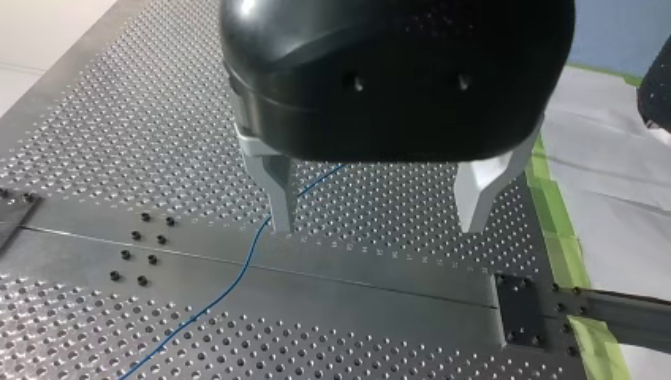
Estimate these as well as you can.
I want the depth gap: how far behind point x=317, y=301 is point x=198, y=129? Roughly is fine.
Point x=198, y=129 is more remote from the camera than point x=317, y=301 by 18 cm.
